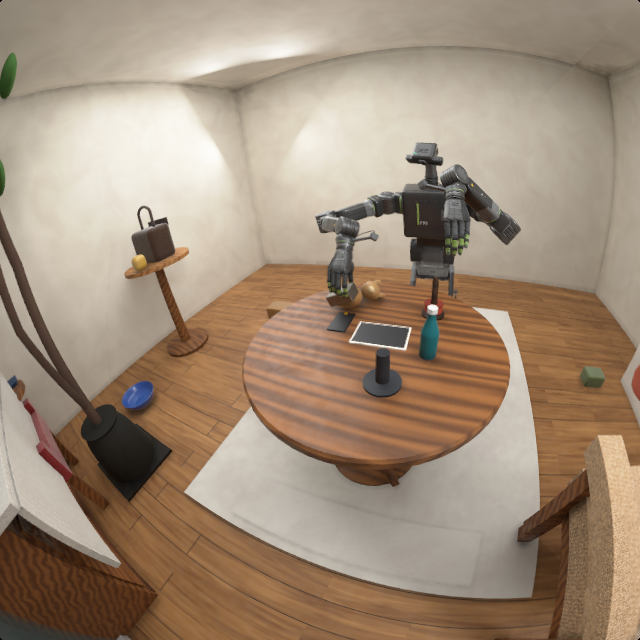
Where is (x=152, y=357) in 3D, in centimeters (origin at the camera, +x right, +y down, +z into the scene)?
(-160.0, 35.8, 224.3)

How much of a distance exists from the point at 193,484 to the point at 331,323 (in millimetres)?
1115

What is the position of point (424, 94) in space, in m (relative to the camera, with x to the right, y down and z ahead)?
(1.093, -2.359, 2.005)

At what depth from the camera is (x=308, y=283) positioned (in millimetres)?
3180

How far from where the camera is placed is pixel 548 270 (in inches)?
93.43

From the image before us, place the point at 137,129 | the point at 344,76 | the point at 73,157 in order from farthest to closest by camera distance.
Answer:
the point at 344,76
the point at 137,129
the point at 73,157

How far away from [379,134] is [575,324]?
282.1 cm

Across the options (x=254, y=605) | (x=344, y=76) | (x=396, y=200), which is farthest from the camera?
(x=344, y=76)

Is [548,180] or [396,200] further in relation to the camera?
[548,180]

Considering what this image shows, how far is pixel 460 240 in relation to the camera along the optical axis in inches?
25.24

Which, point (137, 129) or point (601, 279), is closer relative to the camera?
point (137, 129)

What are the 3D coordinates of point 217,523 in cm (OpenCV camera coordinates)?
(-48.6, 96.5, 97.3)

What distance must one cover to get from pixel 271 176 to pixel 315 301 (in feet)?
9.243

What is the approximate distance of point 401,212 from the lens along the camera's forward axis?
120.1 centimetres

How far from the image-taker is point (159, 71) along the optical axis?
1.483 metres

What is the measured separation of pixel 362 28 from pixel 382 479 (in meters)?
3.363

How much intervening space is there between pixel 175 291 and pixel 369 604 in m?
2.980

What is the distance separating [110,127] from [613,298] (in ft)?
17.493

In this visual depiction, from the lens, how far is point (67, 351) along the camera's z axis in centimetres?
154.8

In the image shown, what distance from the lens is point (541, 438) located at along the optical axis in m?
1.057

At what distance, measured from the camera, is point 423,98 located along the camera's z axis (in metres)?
2.037

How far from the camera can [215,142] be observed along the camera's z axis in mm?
2667

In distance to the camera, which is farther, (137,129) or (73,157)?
(137,129)
